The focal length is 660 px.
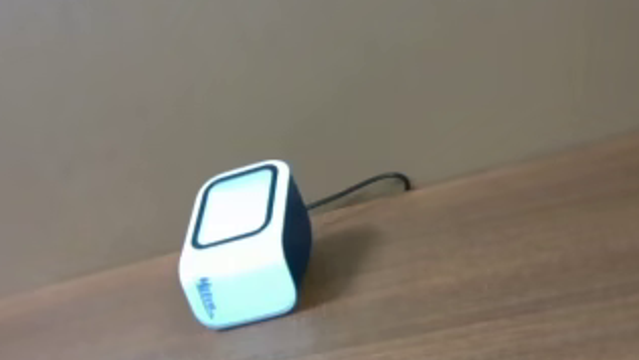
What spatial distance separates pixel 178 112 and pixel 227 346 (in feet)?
0.824

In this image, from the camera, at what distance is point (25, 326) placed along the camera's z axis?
707mm

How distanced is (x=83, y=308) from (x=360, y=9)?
0.403 metres

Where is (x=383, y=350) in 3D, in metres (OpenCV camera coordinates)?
(0.043, 0.113, 0.428)

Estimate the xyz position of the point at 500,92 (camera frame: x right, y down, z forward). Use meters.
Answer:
(0.165, -0.080, 0.583)

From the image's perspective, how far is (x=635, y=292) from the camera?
0.376 meters

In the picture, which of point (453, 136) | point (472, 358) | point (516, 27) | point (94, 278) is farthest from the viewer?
point (94, 278)

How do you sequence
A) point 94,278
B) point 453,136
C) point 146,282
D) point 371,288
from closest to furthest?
point 371,288 < point 453,136 < point 146,282 < point 94,278

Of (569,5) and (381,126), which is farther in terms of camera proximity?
(381,126)

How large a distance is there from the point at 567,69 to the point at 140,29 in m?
0.388

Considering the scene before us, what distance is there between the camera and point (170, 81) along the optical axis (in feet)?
2.129

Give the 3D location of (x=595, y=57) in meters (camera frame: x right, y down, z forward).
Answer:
(0.242, -0.108, 0.550)

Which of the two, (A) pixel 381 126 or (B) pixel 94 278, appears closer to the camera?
(A) pixel 381 126

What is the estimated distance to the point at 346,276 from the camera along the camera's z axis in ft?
1.765

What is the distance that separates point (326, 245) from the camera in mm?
604

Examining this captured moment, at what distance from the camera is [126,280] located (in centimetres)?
71.5

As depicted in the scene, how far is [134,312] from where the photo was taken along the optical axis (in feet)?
2.081

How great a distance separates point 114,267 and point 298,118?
0.284 m

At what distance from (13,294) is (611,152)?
68.0 cm

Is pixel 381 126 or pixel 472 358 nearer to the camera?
pixel 472 358

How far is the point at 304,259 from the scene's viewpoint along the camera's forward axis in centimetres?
55.5

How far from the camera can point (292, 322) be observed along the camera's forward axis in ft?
1.663

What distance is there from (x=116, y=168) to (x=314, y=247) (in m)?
0.234
